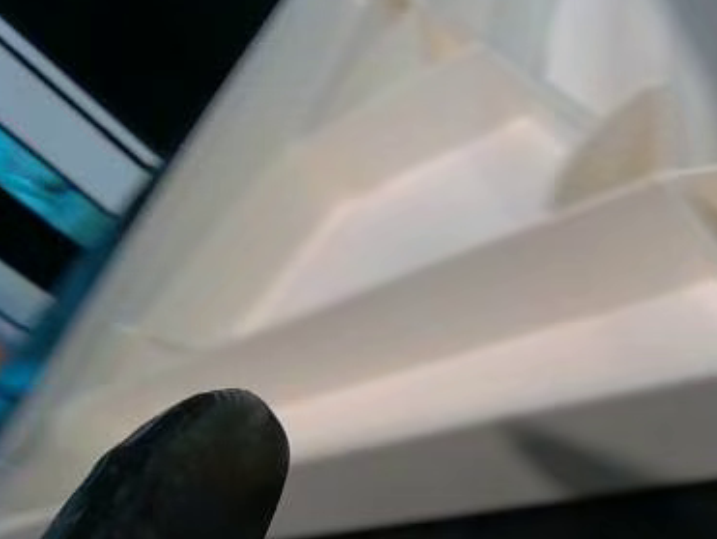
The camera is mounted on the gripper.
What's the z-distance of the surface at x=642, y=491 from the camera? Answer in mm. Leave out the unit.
149
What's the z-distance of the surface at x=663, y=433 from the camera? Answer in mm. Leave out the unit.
132
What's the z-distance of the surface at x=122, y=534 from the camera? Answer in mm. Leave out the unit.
70
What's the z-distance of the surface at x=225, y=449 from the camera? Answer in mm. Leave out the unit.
89
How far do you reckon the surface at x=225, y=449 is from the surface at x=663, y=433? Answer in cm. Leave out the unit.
8.1
